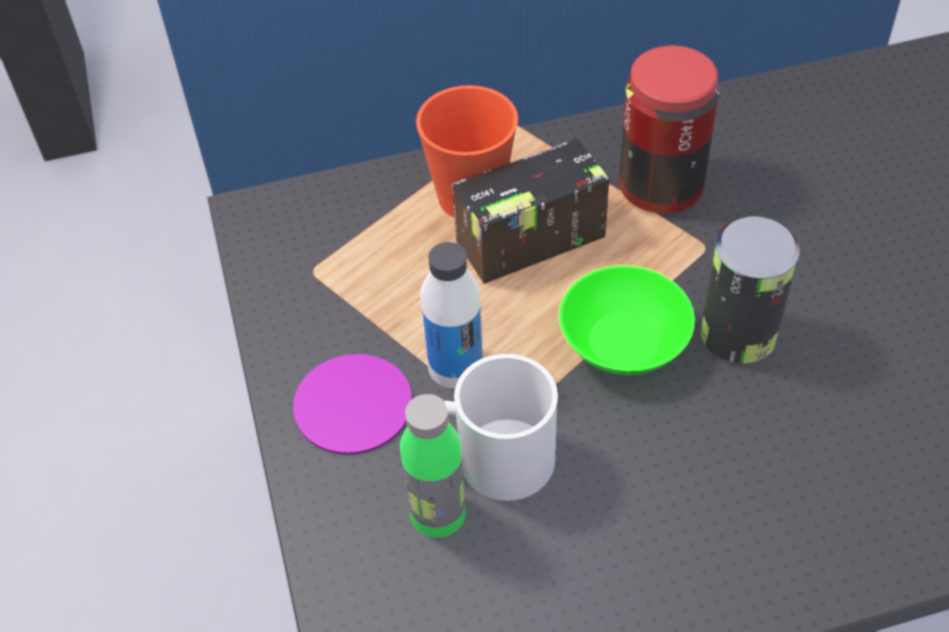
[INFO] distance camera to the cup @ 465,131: 1183 mm.
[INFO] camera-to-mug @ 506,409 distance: 1020 mm.
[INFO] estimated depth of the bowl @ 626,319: 1095 mm.
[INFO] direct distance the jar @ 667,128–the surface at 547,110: 667 mm.
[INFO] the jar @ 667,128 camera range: 1087 mm.
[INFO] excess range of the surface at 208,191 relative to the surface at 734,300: 1388 mm.
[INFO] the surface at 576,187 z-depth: 1096 mm.
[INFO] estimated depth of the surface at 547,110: 1738 mm.
